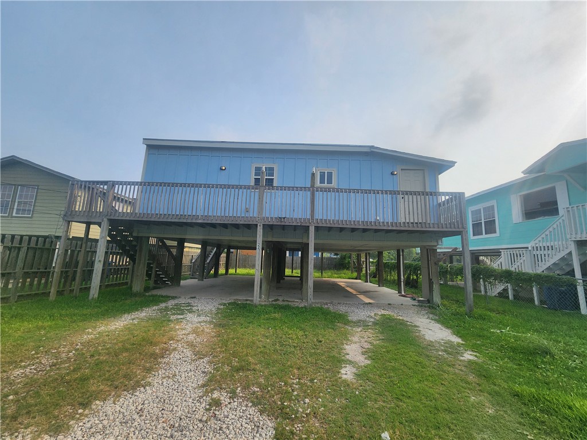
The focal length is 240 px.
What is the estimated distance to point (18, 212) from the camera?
1224cm

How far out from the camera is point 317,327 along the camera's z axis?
5539 millimetres

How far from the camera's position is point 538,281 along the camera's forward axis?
7742 mm

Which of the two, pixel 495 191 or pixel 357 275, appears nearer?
pixel 495 191

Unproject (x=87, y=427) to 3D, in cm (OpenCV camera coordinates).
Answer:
(-195, 196, 226)

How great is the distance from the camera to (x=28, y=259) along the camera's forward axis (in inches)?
273

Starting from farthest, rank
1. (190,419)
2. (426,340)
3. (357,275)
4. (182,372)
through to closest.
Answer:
(357,275) > (426,340) > (182,372) > (190,419)

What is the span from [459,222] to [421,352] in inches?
199

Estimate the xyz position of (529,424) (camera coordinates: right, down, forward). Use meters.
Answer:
(2.48, 2.15, 2.51)

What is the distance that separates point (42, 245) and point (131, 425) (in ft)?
26.1

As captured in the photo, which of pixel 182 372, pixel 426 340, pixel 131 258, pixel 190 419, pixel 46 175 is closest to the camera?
pixel 190 419

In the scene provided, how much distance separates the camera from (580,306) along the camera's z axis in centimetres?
740

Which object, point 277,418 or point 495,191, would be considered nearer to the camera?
point 277,418

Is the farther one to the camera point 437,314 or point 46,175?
point 46,175

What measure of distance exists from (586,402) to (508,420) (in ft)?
3.65

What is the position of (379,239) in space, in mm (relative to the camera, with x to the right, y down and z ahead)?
(3160, 724, 8750)

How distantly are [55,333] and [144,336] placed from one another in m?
1.68

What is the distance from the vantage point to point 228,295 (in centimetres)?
923

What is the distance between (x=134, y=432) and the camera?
224 centimetres

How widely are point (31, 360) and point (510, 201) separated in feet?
57.2

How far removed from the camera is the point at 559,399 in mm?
2844

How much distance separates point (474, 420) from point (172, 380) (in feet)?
11.7

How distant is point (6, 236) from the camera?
21.4ft
